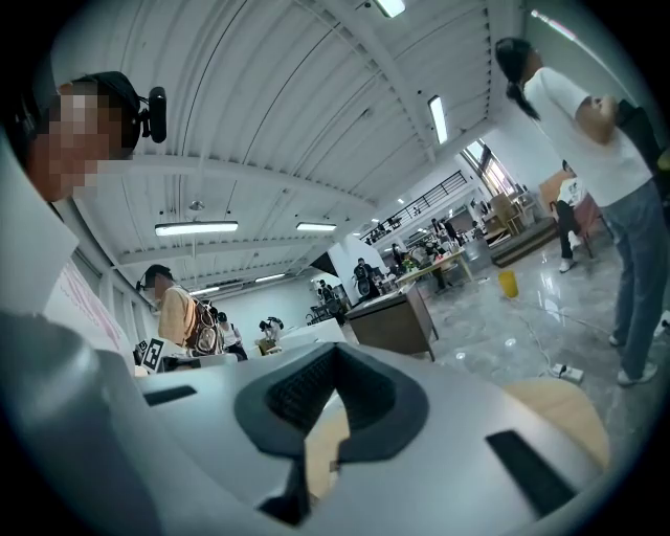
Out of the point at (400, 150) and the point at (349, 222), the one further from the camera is the point at (349, 222).
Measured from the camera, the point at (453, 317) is 5.9 feet away.
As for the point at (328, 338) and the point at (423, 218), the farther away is the point at (423, 218).
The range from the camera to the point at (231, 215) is 7.8 feet.
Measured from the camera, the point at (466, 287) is 8.1 feet away.
